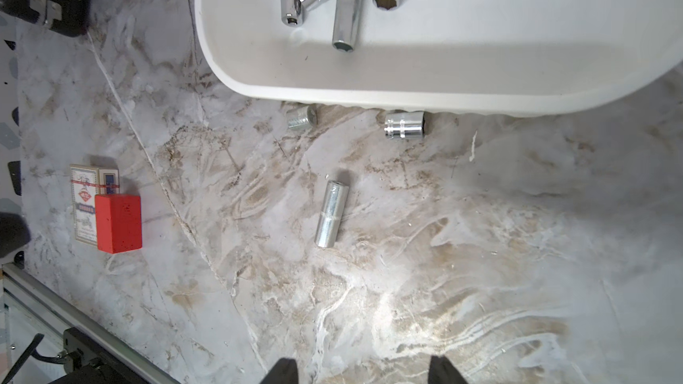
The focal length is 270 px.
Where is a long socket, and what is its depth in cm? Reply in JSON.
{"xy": [331, 213], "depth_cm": 20.5}
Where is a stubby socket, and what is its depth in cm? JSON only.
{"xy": [404, 124], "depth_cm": 17.8}
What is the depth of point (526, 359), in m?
0.179
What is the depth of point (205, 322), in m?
0.291
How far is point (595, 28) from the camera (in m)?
0.145
